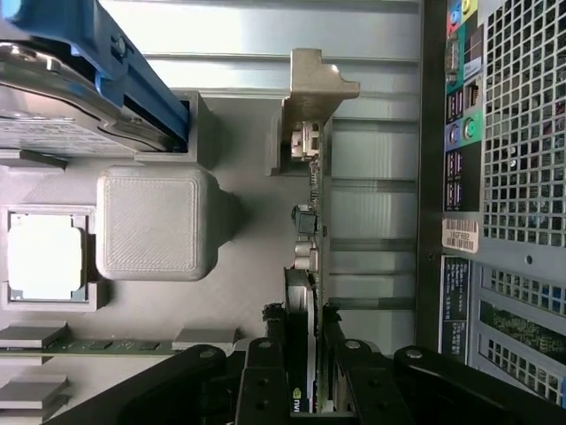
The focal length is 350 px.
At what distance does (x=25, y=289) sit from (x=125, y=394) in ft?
0.583

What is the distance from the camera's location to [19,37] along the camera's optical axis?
73mm

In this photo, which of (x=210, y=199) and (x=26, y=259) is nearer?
(x=210, y=199)

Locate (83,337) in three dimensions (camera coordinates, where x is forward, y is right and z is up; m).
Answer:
(0.226, -0.130, -0.079)

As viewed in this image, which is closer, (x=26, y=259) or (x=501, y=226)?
(x=501, y=226)

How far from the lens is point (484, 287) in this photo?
0.674ft

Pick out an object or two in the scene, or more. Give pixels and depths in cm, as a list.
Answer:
- metal bracket (309, 89): 11.5 cm
- gpu (316, 258): 14.5 cm

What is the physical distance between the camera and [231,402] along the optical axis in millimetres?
97

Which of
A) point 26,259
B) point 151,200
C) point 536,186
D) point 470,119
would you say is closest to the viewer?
point 151,200

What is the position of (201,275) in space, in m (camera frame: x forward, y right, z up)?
(0.088, -0.020, -0.015)

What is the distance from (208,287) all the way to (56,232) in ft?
0.322

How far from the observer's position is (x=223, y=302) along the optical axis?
0.744 ft

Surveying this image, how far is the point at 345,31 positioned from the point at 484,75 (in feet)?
0.311

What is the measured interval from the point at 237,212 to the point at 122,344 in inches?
4.34

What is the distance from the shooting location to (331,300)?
0.767 feet

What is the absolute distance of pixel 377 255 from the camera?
0.233 metres

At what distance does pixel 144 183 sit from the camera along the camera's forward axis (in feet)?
0.278

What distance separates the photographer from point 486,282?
0.668 ft
